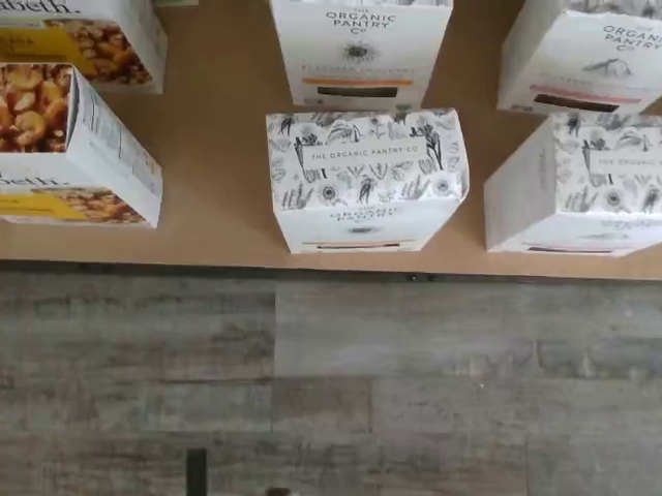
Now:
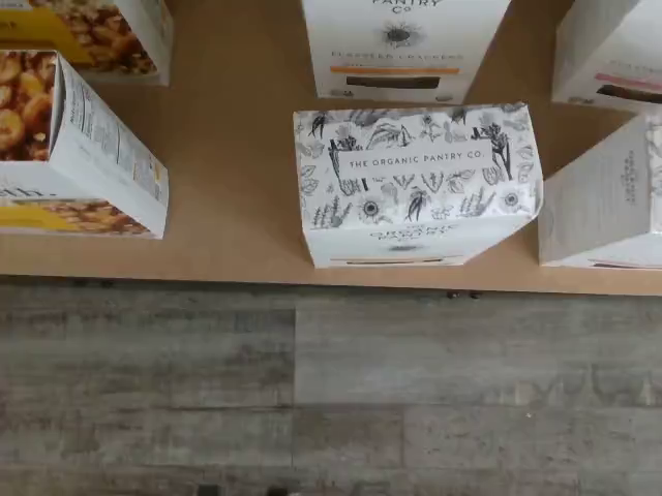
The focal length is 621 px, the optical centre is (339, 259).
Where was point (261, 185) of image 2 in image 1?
[243, 181]
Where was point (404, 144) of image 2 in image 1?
[356, 140]
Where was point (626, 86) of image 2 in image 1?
[557, 95]
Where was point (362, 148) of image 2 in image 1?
[322, 143]
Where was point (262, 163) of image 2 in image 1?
[244, 162]
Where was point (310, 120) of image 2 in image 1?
[280, 121]
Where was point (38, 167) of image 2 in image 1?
[57, 158]
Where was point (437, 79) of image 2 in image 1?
[394, 89]
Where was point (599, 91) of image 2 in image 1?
[535, 100]
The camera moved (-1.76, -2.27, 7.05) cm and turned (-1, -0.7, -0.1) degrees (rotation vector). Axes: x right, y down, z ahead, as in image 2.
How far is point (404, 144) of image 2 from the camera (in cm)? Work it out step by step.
Same point in image 1: (356, 140)
Lens distortion: small
Corrected for the turn = (356, 140) rotated by (1, 0.7, 0.1) degrees = (364, 129)
Shift in x = 364 - 404 = -40 px
Pixels from centre = 364 - 339 = 25 px
Depth = (focal length × move right - pixels from centre × move ahead) / shift = (621 × (-1.76) - 25 × 7.05) / (-40) = (-1092.96 - 176.25) / (-40) = -1269.21 / (-40) = 31.7 cm
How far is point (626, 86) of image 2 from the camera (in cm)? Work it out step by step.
Same point in image 1: (557, 95)
Lens distortion: small
Corrected for the turn = (557, 95) rotated by (1, 0.7, 0.1) degrees = (567, 83)
Shift in x = 567 - 626 = -59 px
Pixels from centre = 567 - 339 = 228 px
Depth = (focal length × move right - pixels from centre × move ahead) / shift = (621 × (-1.76) - 228 × 7.05) / (-59) = (-1092.96 - 1607.4) / (-59) = -2700.36 / (-59) = 45.8 cm
